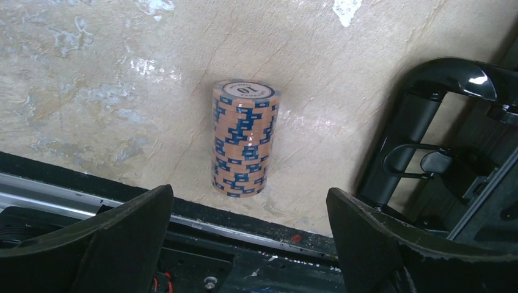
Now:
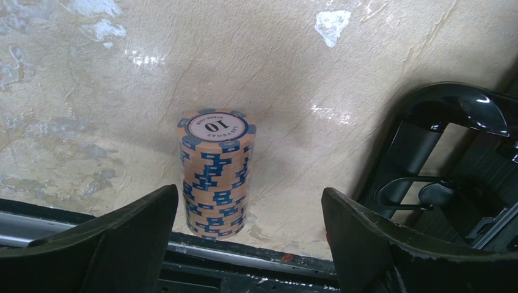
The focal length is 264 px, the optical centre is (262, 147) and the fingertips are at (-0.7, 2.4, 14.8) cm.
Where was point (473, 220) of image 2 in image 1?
[468, 182]
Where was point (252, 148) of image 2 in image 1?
[277, 110]
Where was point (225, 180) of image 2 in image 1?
[254, 135]
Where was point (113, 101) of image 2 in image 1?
[155, 70]
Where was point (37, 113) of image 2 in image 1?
[88, 79]
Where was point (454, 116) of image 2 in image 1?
[452, 84]
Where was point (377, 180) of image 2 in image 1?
[383, 150]
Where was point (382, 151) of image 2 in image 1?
[387, 124]
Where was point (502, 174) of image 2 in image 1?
[493, 139]
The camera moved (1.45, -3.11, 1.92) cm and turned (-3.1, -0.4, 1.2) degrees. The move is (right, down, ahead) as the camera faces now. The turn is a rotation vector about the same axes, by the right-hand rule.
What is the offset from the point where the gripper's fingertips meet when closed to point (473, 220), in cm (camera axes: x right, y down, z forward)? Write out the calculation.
In image 1: (468, 182)
Lens distortion: small
With the camera's turn undone = (468, 182) rotated by (3.1, 0.4, -1.2) degrees = (470, 163)
Parallax in y = 163 - 220 = -57 px
Pixels from centre = 163 - 147 = 16 px
Depth = (focal length * move down - pixels from centre * move ahead) / parallax = (264 * (-3.11) - 16 * 1.92) / (-57) = (-821.04 - 30.72) / (-57) = -851.76 / (-57) = 14.9 cm
Right of the camera: about 12.1 cm
Down from the camera: about 4.2 cm
From the fingertips = (right, down, depth) - fingertips = (12.1, 4.2, 14.9) - (-0.7, 2.4, 14.8) = (12.8, 1.8, 0.1) cm
If I closed now, would that point be between the fingertips? no
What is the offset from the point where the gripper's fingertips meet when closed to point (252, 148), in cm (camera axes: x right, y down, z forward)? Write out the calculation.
In image 1: (277, 110)
Lens distortion: small
With the camera's turn undone = (277, 110) rotated by (3.1, 0.4, -1.2) degrees = (278, 95)
Parallax in y = 95 - 148 = -53 px
Pixels from centre = 95 - 147 = -52 px
Depth = (focal length * move down - pixels from centre * move ahead) / parallax = (264 * (-3.11) - (-52) * 1.92) / (-53) = (-821.04 - (-99.84)) / (-53) = -721.2 / (-53) = 13.6 cm
Right of the camera = (x - centre x) * depth / focal length = (252 - 262) * 13.6 / 264 = -0.5 cm
Down from the camera = (y - centre y) * depth / focal length = (148 - 147) * 13.6 / 264 = 0.1 cm
From the fingertips = (right, down, depth) - fingertips = (-0.5, 0.1, 13.6) - (-0.7, 2.4, 14.8) = (0.2, -2.3, -1.2) cm
If I closed now, would that point be between the fingertips? no
